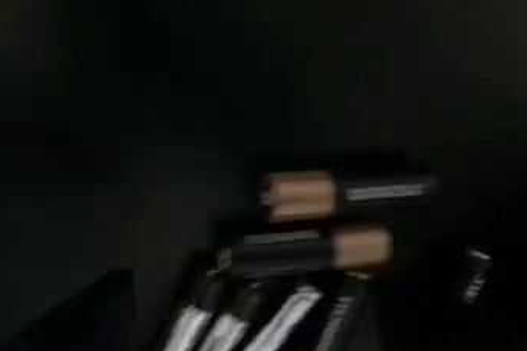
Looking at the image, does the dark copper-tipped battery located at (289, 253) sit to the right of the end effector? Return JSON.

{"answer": true}

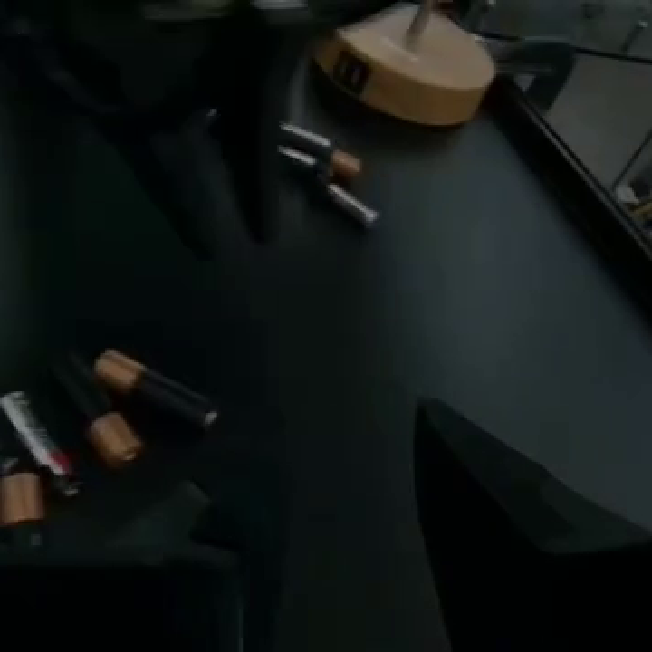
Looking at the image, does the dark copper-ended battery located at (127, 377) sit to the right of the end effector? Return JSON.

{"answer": false}

